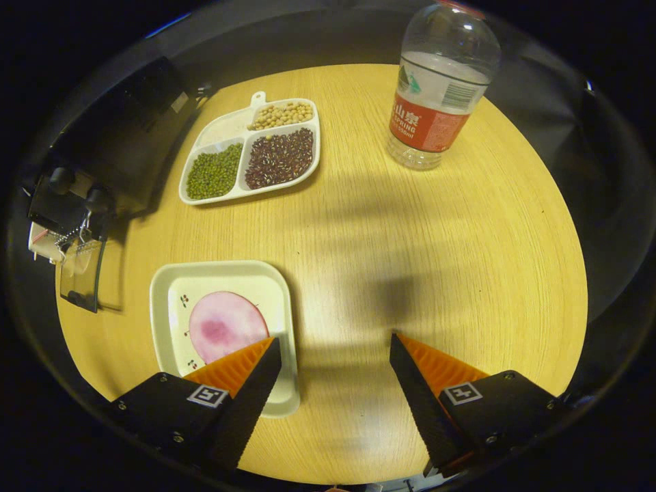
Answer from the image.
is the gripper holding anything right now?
No, there's nothing between its open jaws.
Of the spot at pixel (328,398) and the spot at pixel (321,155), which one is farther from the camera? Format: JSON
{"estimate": "spot at pixel (321,155)"}
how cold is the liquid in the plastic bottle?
Can't tell its temperature from a photo.
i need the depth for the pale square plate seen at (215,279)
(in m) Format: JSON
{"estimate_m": 0.171}
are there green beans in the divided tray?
Yes, in one compartment.
